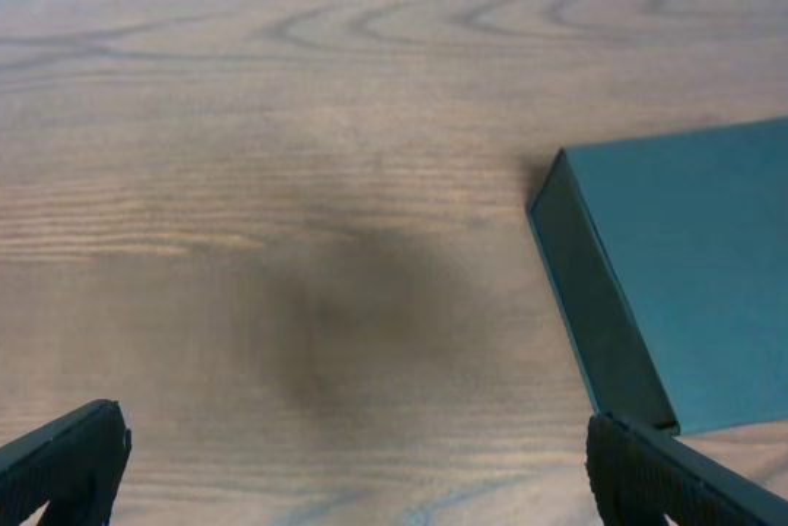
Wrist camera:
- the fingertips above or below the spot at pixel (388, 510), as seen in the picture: above
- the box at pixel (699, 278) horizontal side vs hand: right
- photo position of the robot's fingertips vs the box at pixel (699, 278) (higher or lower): lower
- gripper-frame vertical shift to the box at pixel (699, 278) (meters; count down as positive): 0.051
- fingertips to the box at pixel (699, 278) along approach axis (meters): 0.163
